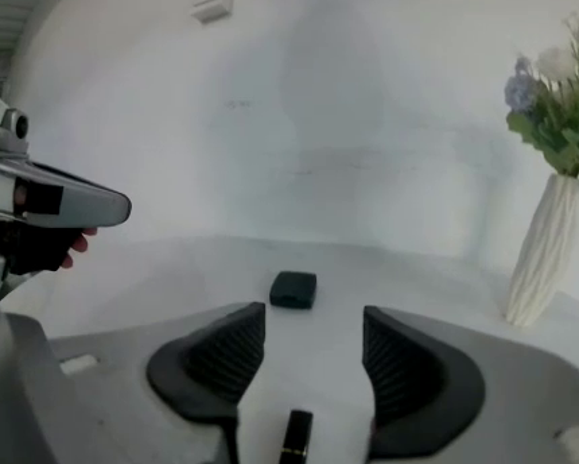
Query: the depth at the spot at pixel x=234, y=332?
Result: 8.1 centimeters
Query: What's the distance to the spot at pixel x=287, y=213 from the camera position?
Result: 45.8 centimeters
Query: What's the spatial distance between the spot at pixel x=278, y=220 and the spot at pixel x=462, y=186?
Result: 41.5 centimeters
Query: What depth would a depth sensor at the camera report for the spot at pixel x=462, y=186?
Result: 32.6 centimeters
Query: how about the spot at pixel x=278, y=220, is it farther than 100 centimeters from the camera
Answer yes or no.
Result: no
